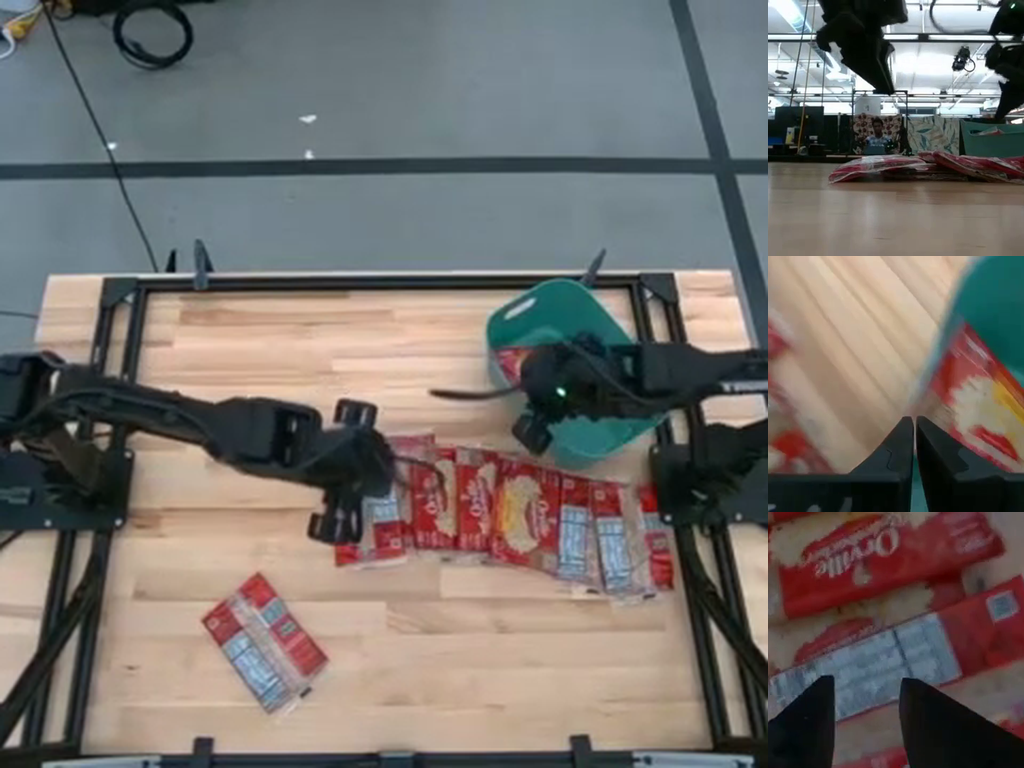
How far is it from the spot at (925, 708) over to the bags at pixel (870, 555)? Answer: 14 cm
How far is it from the spot at (793, 536) over to the spot at (952, 587)? Answer: 10 cm
How far is it from the spot at (827, 635) over to the spot at (818, 727)? Answer: 15 cm
How far is it from the spot at (773, 724) over to the spot at (948, 604)? Answer: 15 cm
Give me the depth of the bags at pixel (870, 555). Answer: 21 cm
